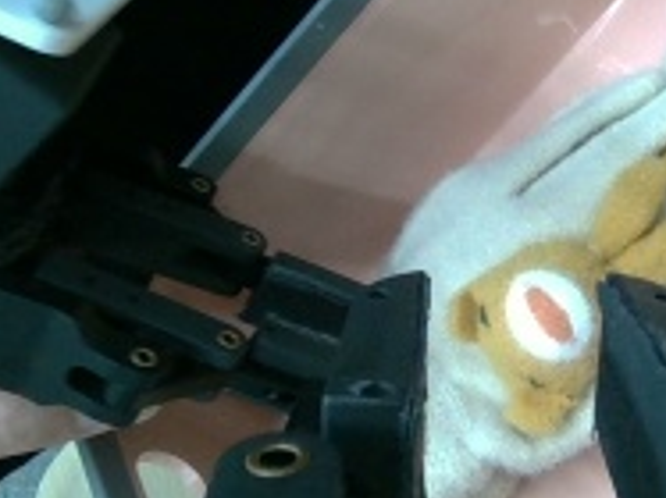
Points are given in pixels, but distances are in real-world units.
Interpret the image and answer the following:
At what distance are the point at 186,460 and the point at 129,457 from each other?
19 mm

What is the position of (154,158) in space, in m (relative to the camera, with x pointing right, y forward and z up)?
(-0.050, 0.230, 0.026)

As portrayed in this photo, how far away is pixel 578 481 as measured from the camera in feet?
0.709

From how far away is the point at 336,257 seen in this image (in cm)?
29.8

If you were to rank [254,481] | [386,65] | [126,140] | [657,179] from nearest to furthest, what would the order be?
[254,481] < [657,179] < [126,140] < [386,65]

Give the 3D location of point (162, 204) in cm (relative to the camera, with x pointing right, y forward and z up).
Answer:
(-4.5, 21.9, 1.2)

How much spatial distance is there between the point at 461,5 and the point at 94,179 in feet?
0.427

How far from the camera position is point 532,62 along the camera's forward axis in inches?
11.13

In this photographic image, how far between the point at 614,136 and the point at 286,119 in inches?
4.11

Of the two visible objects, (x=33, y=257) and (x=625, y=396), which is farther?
(x=33, y=257)

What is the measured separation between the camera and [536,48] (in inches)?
11.01

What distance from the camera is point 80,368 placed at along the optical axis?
6.73 inches

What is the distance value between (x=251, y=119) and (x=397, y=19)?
57mm

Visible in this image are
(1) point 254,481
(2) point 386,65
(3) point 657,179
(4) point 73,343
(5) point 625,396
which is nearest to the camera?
(1) point 254,481

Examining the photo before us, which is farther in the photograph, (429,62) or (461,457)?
(429,62)

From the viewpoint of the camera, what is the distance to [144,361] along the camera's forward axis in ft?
0.576

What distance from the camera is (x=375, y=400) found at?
0.239 feet

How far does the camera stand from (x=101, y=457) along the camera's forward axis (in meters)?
0.232

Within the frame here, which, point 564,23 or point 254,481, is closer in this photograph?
point 254,481

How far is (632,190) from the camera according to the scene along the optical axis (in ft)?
0.645

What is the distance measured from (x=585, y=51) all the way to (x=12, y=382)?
0.722 feet

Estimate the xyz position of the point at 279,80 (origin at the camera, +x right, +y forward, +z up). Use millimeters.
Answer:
(-16, 249, 53)
